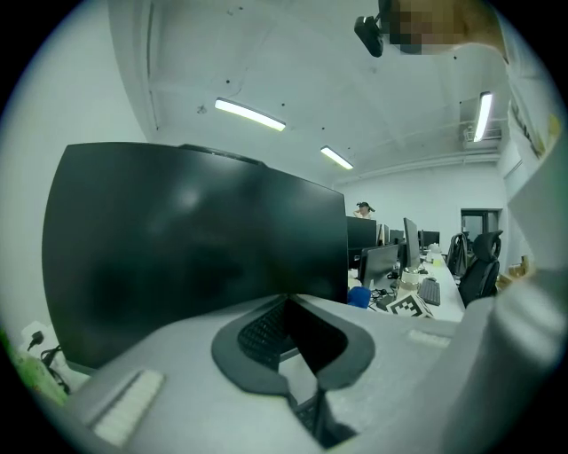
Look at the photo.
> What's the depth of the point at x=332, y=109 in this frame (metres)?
approx. 1.98 m
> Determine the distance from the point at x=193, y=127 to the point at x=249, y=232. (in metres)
approx. 3.60 m
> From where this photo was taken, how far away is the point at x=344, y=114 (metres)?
approx. 2.04 m
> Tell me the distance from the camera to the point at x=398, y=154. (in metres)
approx. 2.65 m
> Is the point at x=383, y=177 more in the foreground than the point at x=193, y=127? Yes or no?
no
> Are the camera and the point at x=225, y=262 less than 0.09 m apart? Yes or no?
no
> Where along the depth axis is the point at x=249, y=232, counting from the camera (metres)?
approx. 0.18 m
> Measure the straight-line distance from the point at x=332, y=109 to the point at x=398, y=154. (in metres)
approx. 2.25 m
